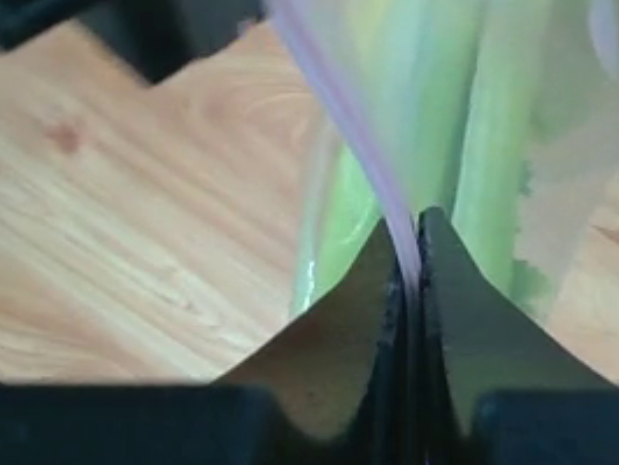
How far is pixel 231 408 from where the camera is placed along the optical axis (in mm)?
36

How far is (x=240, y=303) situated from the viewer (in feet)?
1.35

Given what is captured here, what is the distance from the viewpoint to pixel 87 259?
438 mm

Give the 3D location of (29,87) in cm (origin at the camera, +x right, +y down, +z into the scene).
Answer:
(-13.4, -7.1, 44.8)

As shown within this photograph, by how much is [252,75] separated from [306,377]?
333 millimetres

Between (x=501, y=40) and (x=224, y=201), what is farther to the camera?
(x=224, y=201)

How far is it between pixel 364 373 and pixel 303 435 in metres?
0.04

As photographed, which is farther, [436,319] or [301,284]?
[301,284]

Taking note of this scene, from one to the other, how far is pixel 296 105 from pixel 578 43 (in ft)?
0.41

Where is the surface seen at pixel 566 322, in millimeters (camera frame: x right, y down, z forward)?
(104, 36, 362)

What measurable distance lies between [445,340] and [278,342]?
0.057 feet

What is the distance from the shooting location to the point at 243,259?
41.0cm

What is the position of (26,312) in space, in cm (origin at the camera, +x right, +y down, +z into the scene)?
(-13.1, 3.6, 44.9)

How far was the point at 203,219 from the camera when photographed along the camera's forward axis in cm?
41.7

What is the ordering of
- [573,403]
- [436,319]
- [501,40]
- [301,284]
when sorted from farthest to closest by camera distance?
1. [301,284]
2. [501,40]
3. [436,319]
4. [573,403]

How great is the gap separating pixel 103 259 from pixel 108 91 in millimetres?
78

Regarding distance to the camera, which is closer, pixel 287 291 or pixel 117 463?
pixel 117 463

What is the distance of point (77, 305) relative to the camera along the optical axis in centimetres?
43.9

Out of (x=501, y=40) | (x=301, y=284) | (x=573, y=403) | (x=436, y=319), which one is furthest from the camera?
(x=301, y=284)

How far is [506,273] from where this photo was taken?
0.36m

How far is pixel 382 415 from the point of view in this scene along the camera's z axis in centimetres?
7.4

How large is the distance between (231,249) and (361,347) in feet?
1.06

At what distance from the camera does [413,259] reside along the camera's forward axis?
4.80 inches
